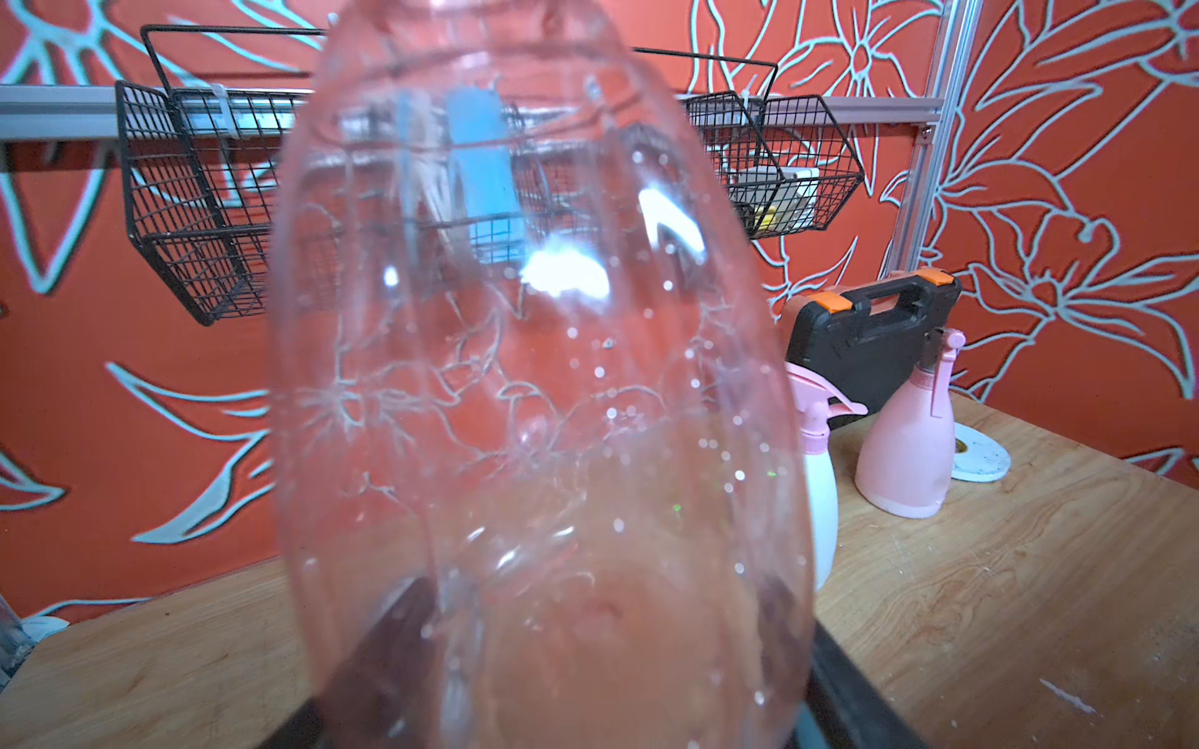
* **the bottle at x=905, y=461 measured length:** 18.4cm.
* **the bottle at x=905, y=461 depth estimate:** 43.2cm.
